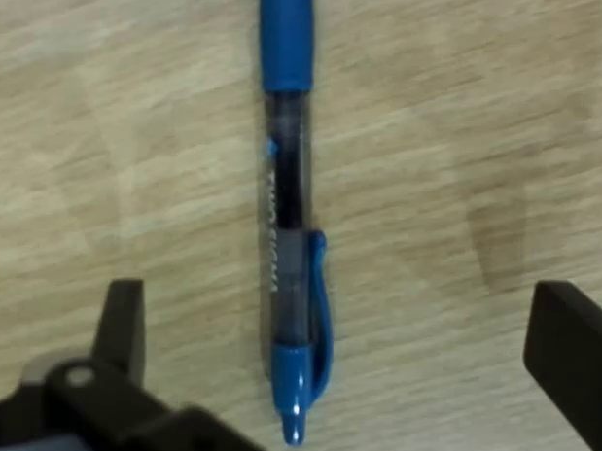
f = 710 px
(1) What's the depth of the blue pen at column 290, row 162 in this frame? [cm] Answer in a sentence.
Solution: The blue pen at column 290, row 162 sits about 16.0 centimetres away.
(2) Would the spot at column 385, row 2 be more than 40 centimetres from the camera in this shot?
Solution: No.
(3) Depth reading at the spot at column 151, row 201? [cm] Answer in a sentence.
Solution: The spot at column 151, row 201 sits about 17.0 centimetres away.
(4) Quick one: depth of the spot at column 221, row 34? [cm] Answer in a sentence.
Solution: It's roughly 16.1 centimetres from the lens.
(5) how far away is the spot at column 154, row 341 from the camera in this shot
[cm] Answer in a sentence.
Solution: The depth is 18.0 centimetres.
(6) Roughly how far is the spot at column 151, row 201 from the blue pen at column 290, row 162 in the actual scene? [cm] Tell me briefly.
Solution: ~3.6 centimetres
(7) camera to the spot at column 277, row 344 distance pls
[cm] Tell me briefly.
Solution: About 17.4 centimetres.
